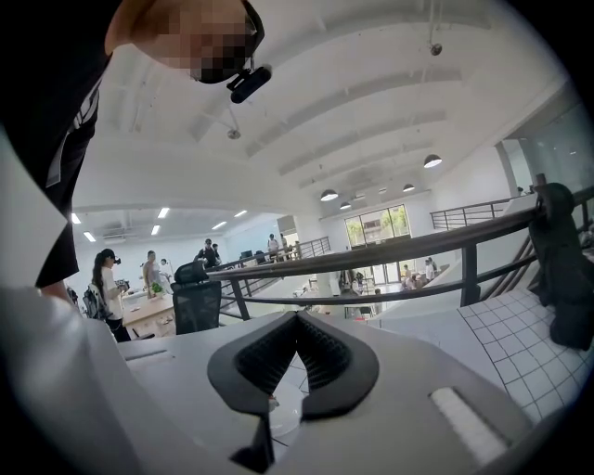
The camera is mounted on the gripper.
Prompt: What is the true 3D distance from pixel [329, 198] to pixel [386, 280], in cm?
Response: It comes to 470.5 cm.

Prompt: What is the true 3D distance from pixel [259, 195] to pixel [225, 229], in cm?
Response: It comes to 275.3 cm.

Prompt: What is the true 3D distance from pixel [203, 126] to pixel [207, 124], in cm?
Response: It comes to 10.4 cm.

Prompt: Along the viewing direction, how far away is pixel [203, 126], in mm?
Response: Roughly 1839 mm from the viewpoint.

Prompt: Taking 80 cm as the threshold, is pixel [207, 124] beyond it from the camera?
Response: Yes

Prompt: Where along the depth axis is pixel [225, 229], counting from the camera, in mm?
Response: I'd estimate 5419 mm.

